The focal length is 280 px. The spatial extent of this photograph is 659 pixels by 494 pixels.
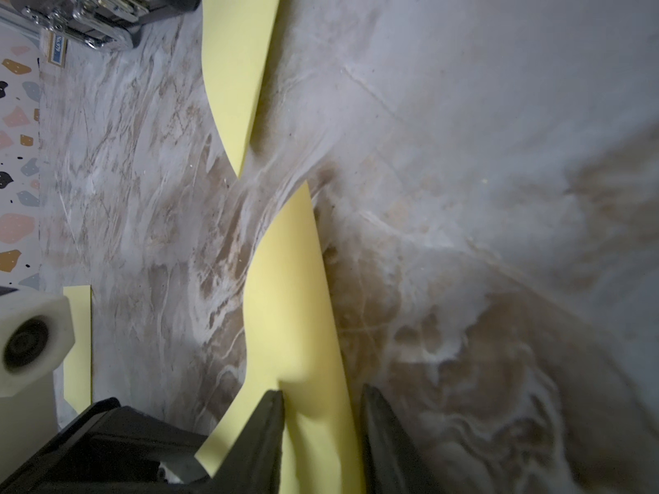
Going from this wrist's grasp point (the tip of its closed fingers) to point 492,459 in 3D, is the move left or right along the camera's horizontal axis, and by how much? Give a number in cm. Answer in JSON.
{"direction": "right", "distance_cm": 4.5}

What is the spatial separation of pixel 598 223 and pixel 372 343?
0.068 meters

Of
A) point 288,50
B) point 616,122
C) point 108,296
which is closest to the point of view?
point 616,122

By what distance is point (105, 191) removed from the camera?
280mm

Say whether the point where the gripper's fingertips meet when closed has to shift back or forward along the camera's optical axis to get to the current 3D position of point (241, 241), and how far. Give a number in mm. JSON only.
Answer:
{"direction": "forward", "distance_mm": 47}

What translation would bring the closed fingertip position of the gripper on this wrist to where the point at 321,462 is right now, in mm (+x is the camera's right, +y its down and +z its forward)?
(-1, 11, -10)

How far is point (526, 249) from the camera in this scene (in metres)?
0.072

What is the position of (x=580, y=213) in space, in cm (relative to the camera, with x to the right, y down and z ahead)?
(5.9, -0.7, 6.6)

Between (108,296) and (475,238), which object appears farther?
(108,296)

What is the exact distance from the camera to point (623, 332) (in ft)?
0.203

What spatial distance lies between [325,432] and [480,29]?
0.388 feet

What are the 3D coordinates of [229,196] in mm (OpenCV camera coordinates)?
(-55, -26, 150)

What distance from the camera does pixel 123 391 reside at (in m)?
0.243

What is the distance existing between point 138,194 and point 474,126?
0.819 feet

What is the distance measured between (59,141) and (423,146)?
0.581 meters

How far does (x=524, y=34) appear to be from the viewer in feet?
0.238

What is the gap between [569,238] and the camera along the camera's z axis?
0.220ft

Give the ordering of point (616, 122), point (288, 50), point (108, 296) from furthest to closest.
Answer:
1. point (108, 296)
2. point (288, 50)
3. point (616, 122)

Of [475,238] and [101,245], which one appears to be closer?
[475,238]

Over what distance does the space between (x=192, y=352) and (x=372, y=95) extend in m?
0.168

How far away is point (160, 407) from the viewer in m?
0.198

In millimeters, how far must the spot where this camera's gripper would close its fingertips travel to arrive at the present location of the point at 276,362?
21

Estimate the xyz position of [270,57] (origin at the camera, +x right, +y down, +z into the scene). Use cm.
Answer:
(-2.9, -8.5, 13.2)

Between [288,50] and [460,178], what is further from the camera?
[288,50]

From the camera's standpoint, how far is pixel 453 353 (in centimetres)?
8.2

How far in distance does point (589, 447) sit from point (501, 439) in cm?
1.8

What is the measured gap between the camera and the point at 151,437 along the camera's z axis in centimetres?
13.6
